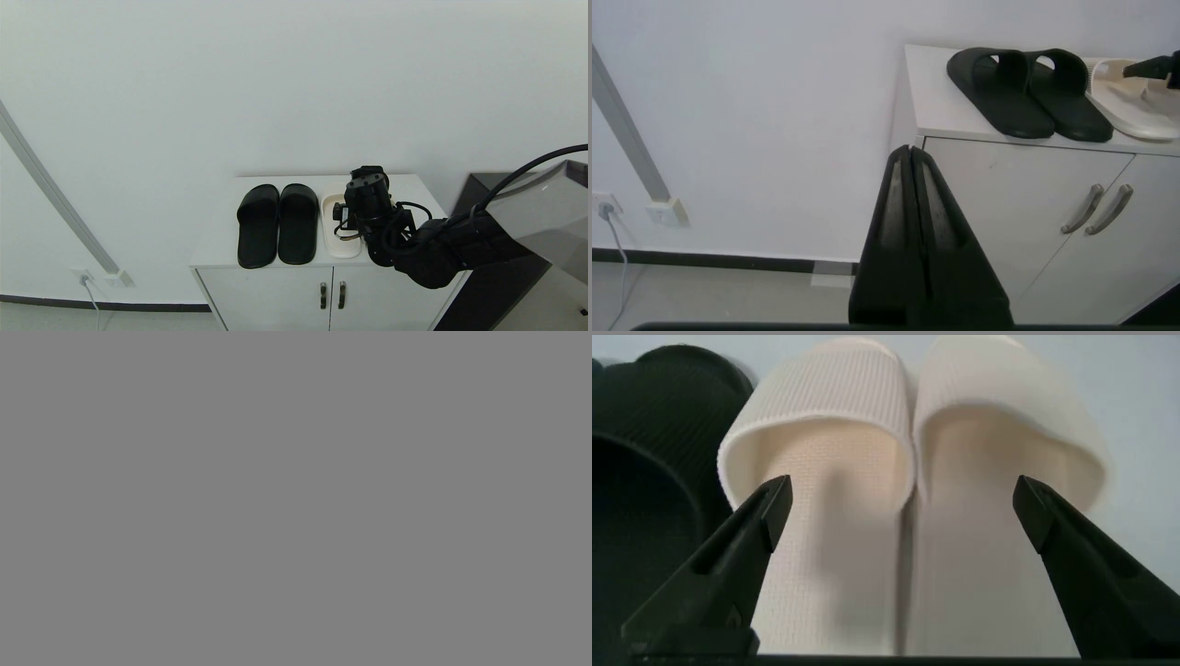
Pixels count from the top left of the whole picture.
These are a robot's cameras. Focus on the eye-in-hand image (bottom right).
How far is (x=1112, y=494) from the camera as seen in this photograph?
0.200 m

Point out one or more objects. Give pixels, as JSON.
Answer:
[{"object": "cream slippers", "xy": [858, 538]}]
